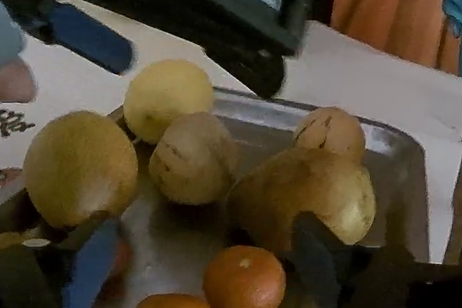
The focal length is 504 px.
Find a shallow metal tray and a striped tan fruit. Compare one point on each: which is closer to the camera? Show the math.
Shallow metal tray: pixel (410, 170), depth ≈ 29.2 cm
Striped tan fruit: pixel (195, 157), depth ≈ 23.7 cm
Compare the depths: 23.7 < 29.2
Closer: striped tan fruit
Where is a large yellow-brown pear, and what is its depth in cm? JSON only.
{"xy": [81, 170], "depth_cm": 21.4}
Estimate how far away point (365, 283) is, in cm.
7.9
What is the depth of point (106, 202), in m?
0.213
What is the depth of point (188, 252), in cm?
22.8
